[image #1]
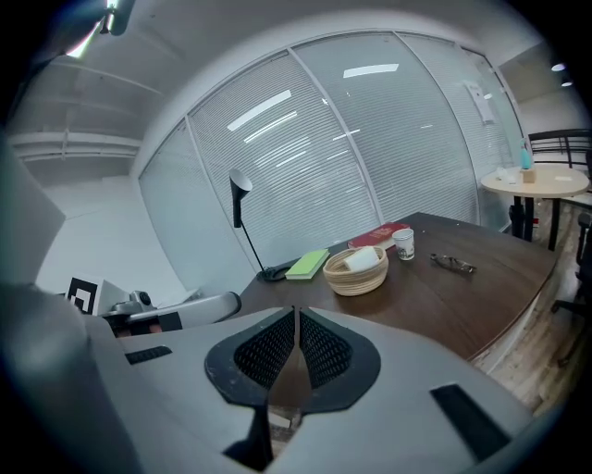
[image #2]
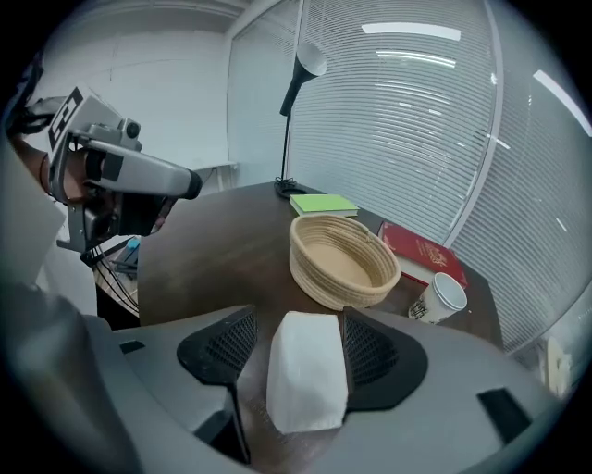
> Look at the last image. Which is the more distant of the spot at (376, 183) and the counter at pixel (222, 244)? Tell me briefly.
The spot at (376, 183) is further.
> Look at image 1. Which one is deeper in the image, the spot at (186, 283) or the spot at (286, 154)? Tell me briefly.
I think the spot at (186, 283).
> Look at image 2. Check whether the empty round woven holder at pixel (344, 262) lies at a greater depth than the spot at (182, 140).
no
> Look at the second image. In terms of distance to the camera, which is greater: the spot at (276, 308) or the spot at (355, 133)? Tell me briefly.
I'd go with the spot at (355, 133).
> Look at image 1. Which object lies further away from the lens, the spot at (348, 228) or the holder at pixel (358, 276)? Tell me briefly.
Looks like the spot at (348, 228).
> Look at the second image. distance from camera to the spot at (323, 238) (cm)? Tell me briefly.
It's roughly 32.5 cm from the lens.
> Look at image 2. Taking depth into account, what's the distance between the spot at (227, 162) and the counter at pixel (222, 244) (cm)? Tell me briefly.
About 154.1 cm.
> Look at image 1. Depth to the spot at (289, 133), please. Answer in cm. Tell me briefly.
The camera is 82.5 cm from the spot at (289, 133).
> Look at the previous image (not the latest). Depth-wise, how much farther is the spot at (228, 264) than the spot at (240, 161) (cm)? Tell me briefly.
The spot at (228, 264) is 25.6 cm farther back.
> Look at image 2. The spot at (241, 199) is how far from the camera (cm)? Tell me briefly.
Estimated at 55.5 cm.
